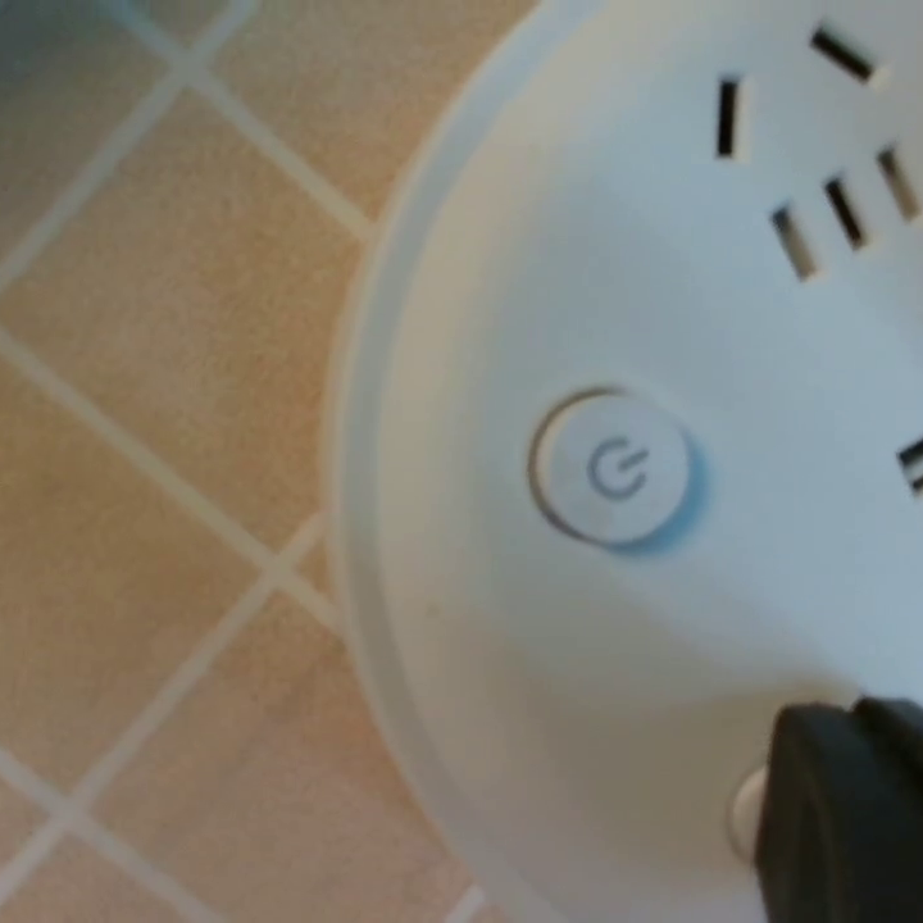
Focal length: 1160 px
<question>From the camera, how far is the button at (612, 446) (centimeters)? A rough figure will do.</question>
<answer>11 cm</answer>
